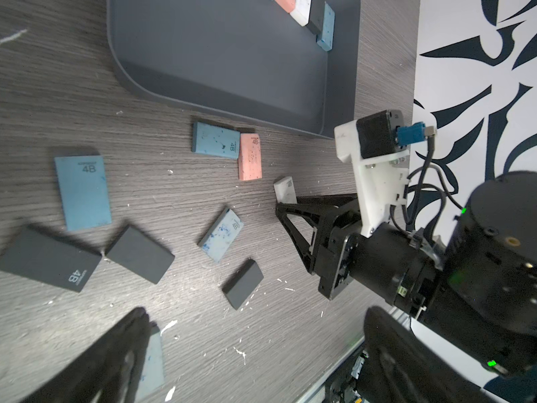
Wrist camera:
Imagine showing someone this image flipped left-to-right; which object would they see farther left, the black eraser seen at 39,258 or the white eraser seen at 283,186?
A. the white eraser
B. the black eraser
A
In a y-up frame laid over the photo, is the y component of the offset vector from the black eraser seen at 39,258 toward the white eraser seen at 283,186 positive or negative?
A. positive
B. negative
A
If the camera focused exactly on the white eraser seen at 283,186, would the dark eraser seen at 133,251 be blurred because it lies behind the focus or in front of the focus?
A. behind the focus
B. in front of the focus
B
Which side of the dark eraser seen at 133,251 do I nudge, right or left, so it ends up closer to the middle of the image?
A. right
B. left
B
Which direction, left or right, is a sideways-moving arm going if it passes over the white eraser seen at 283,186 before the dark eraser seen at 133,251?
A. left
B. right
A
